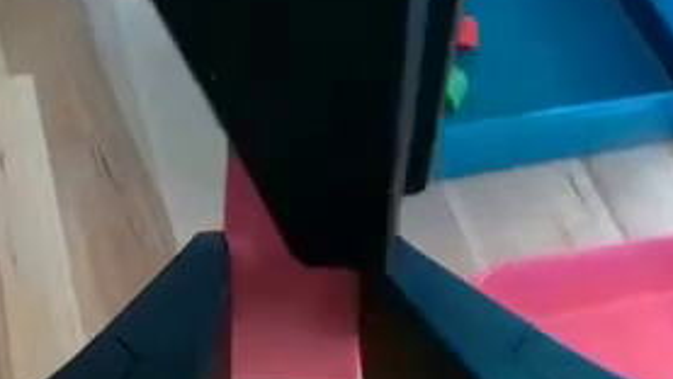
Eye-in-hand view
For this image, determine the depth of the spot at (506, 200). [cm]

40.4 cm.

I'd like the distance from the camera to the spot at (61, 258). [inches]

11.8 in.

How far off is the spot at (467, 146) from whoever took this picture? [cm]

35.8 cm.

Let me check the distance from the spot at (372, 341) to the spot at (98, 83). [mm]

277 mm.

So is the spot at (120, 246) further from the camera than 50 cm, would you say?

No.

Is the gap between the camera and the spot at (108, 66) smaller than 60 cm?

Yes.

